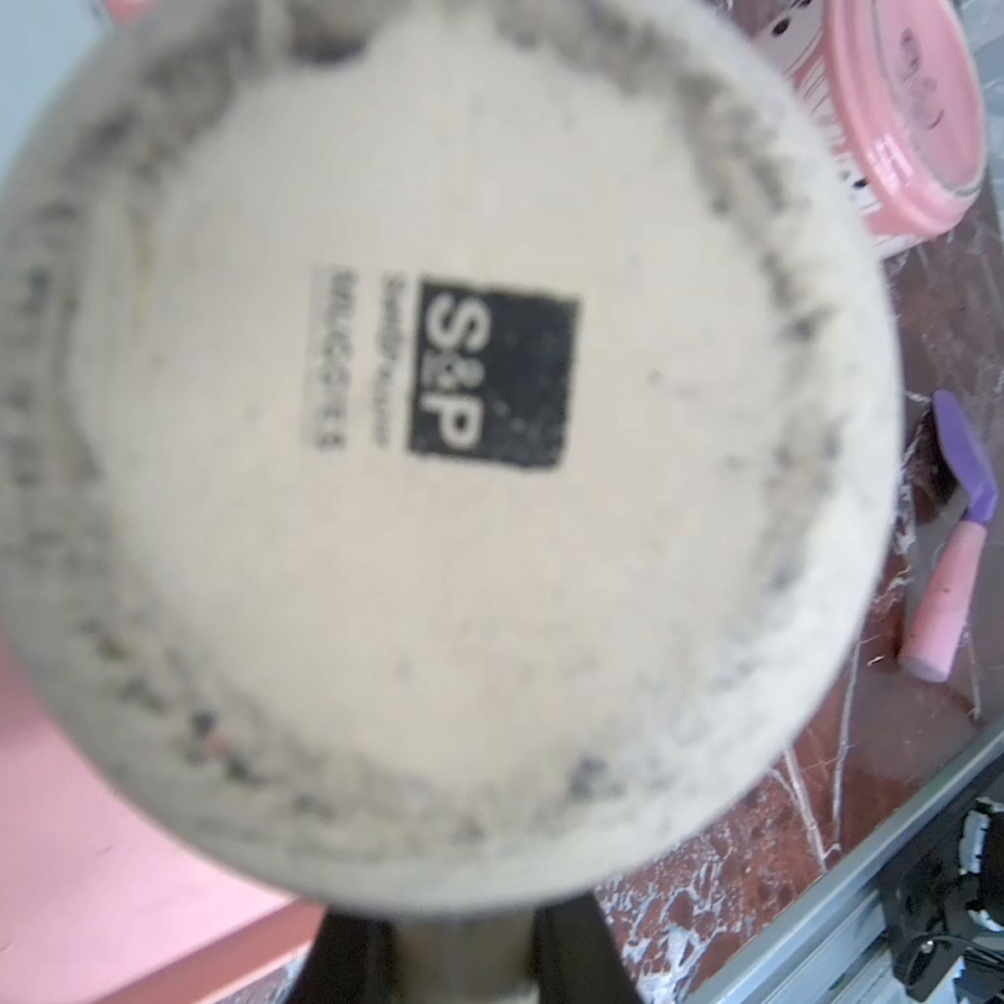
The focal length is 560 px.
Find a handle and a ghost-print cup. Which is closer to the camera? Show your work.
Handle: pixel (933, 636), depth ≈ 34.2 cm
Ghost-print cup: pixel (877, 64), depth ≈ 16.2 cm
Depths: 16.2 < 34.2
Answer: ghost-print cup
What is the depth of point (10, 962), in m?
0.143
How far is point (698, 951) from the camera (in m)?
0.256
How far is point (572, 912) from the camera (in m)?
0.065
